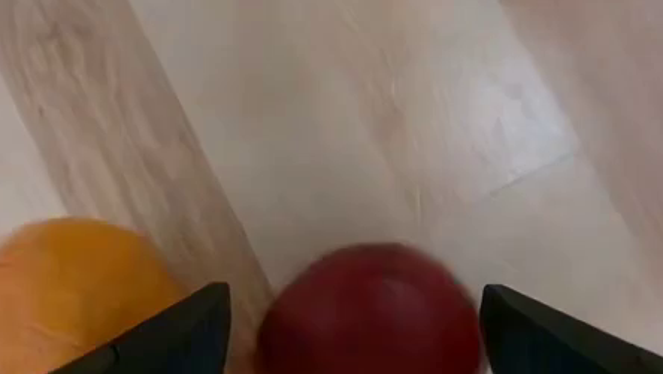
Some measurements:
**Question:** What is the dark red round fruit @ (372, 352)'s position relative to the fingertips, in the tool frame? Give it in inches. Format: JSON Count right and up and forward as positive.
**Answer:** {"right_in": 0.1, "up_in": -0.1, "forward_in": -0.5}

